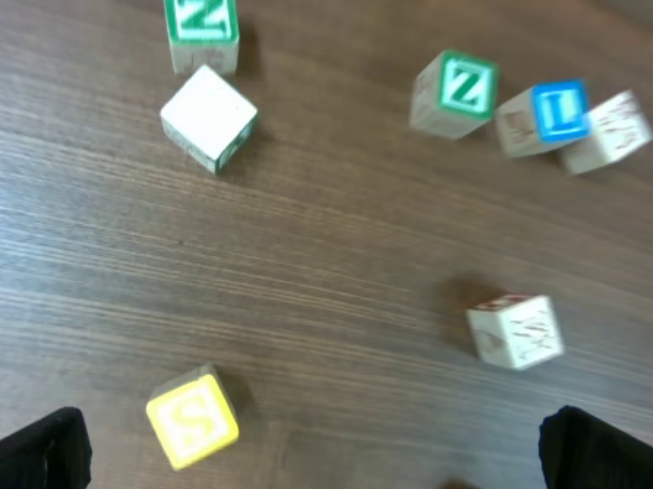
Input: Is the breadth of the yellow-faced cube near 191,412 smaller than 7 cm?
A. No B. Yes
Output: B
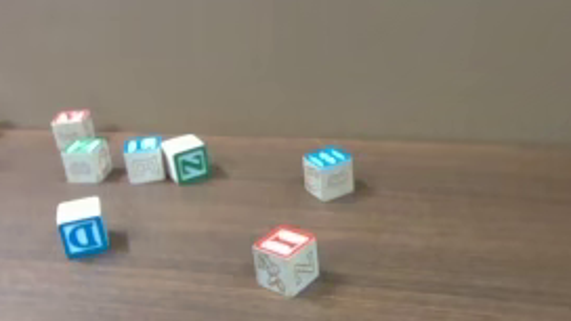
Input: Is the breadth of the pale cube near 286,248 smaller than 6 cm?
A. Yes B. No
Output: A
